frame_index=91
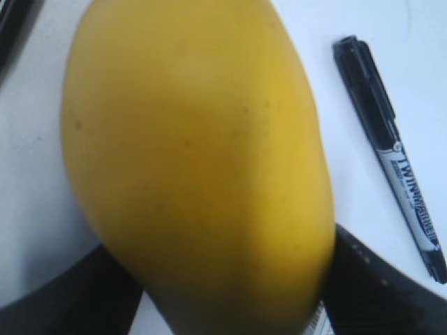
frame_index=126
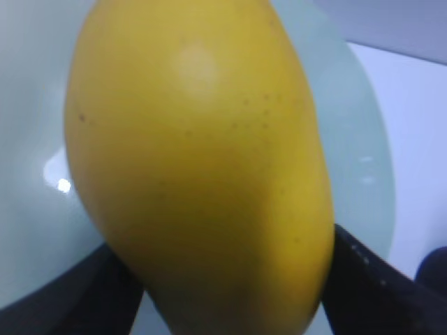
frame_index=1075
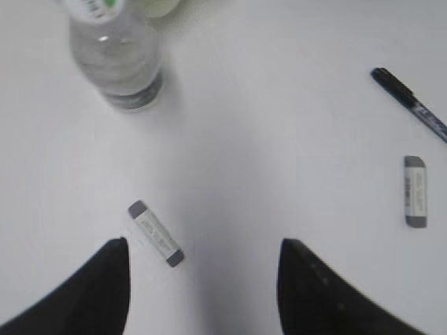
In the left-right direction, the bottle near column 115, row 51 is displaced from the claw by 1.9 in to the left.
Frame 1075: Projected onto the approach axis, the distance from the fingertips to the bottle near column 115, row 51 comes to 5.2 in.
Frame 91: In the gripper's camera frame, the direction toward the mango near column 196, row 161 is up.
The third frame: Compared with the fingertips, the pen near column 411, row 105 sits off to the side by 7.7 in to the right.
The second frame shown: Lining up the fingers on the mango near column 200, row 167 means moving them 0.3 in to the left and 1.8 in up.
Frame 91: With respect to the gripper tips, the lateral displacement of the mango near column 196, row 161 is 0.3 in to the left.
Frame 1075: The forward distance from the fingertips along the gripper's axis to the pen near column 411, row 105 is 10.1 in.
